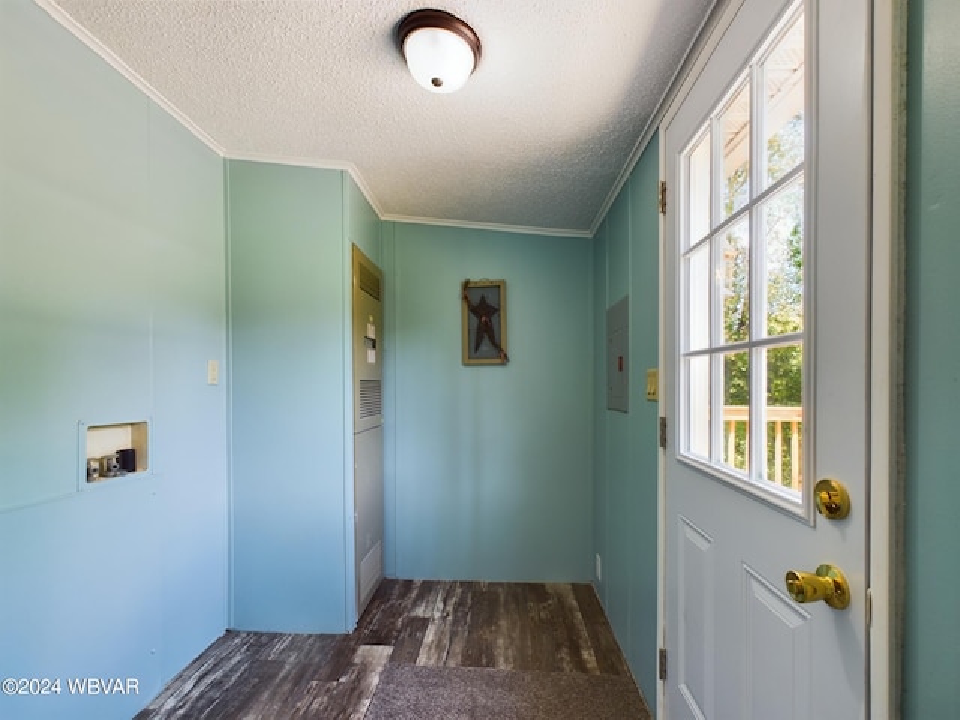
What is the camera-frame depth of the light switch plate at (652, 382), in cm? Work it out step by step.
Edges: (652, 367), (652, 401)
Real span across the line of sight ≈ 12.1 cm
Span in pixels = 401 - 367 = 34 px
Focal length ≈ 400 px
Depth = focal length · real span / span in pixels = 400 · 12.1 / 34 = 142.4 cm
